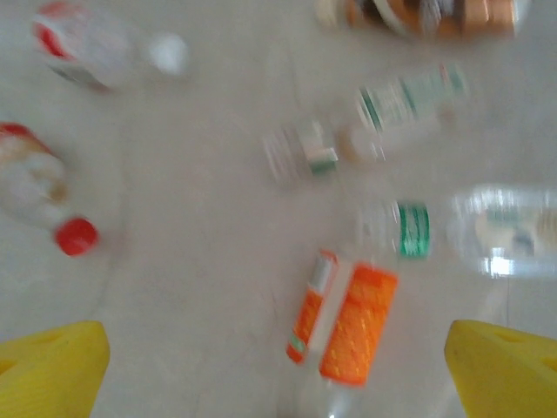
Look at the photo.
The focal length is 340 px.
left or right to line up w/ the pink-labelled bottle at (33,189)?
left
The pink-labelled bottle at (33,189) — how far ahead of the fingertips along the approach axis, in mm? Number only.
190
